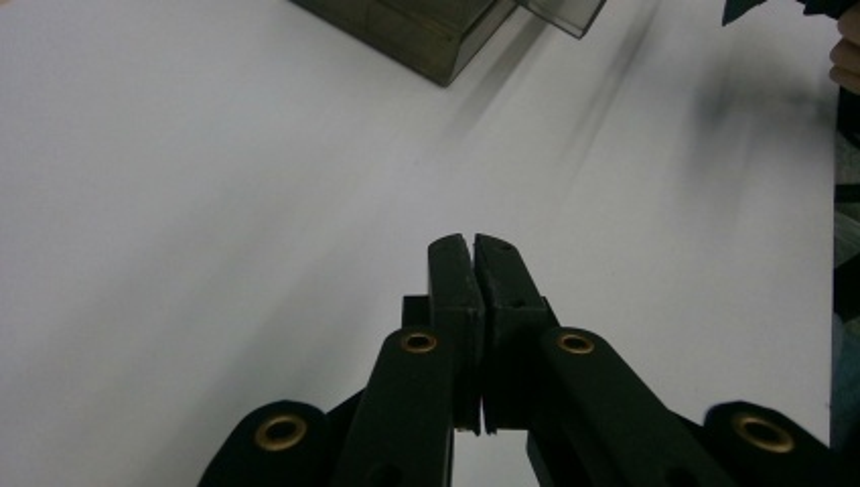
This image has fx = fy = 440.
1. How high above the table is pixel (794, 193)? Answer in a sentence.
Relative to the table, the height of pixel (794, 193) is 0.000 m.
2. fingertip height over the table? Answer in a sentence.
The fingertips are 0.106 m off the table.
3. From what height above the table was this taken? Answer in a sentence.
The lens's height over the table is 0.207 m.
